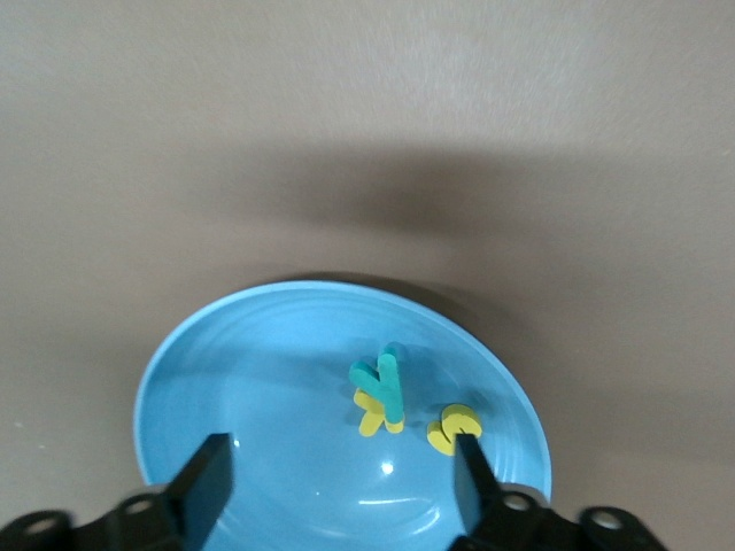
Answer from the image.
Estimate how far from the lens the blue plate seen at column 254, row 392 is. Give it in centimeters. 21.7 centimetres
What is the range offset of point column 8, row 187 behind point column 210, row 519? Give it in centimeters. 7.6 centimetres
How far away from the viewer does point column 203, row 425 sit? Give it in centimeters. 22.4 centimetres
Next: point column 640, row 202 or point column 39, row 152, which is closer to the camera? point column 640, row 202
Estimate, in the real 3D scene, the distance from point column 39, row 152 to the blue plate seen at column 254, row 392. Give it in centimeters. 14.8 centimetres
Find the distance between point column 114, row 328 and the camera. Give it in centimeters. 22.7 centimetres
